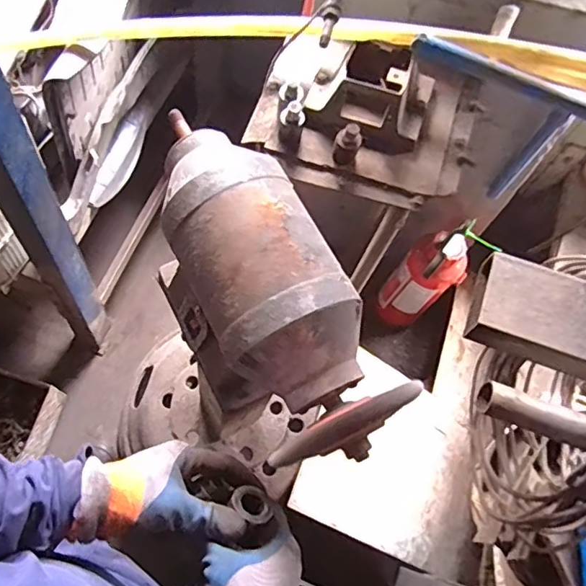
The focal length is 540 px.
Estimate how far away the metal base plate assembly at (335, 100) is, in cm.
84.4
